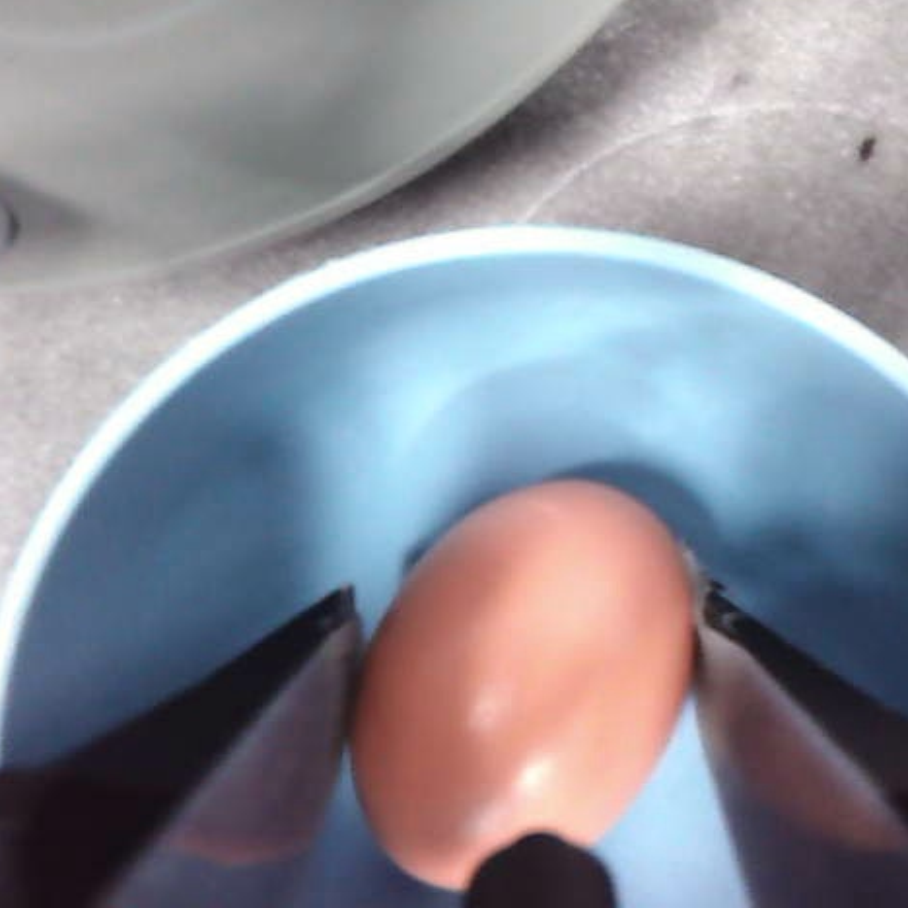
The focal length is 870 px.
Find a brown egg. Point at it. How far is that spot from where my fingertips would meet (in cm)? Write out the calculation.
Where the fingertips would meet: pixel (526, 607), depth: about 13.4 cm
Brown egg: pixel (525, 675), depth: about 10.7 cm
Ahead = object depth - fingertip depth = 10.7 - 13.4 = -2.7 cm
Right of the fingertips: about 0.0 cm
Down from the fingertips: about 0.3 cm
Total distance = sqrt(ahead^2 + right^2 + down^2) = sqrt((-2.7)^2 + 0.0^2 + 0.3^2) = 2.7 cm
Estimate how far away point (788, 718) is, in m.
0.10
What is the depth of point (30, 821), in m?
0.06
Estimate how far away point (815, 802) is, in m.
0.09
